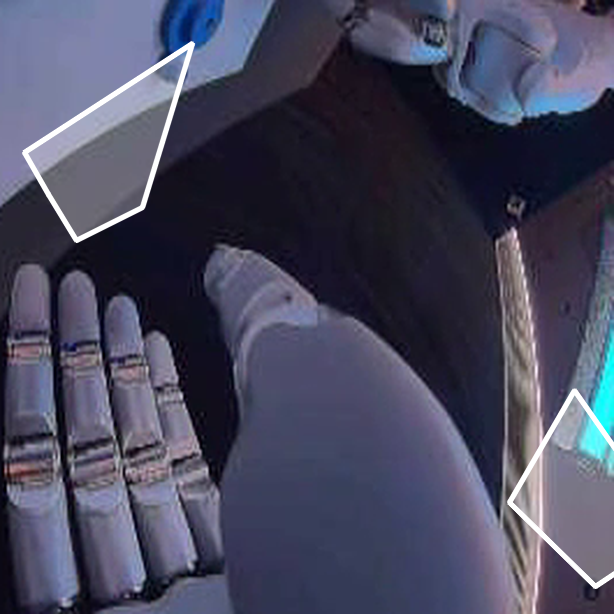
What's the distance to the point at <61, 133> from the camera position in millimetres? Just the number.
166

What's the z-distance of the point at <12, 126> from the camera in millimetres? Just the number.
121

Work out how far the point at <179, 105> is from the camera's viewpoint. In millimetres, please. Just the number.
312

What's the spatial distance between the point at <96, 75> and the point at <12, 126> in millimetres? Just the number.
65

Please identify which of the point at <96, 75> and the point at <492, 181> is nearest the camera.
point at <96, 75>

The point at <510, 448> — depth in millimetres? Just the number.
1425

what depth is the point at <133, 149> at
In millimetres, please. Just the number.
283

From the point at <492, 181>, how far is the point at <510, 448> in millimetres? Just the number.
1737

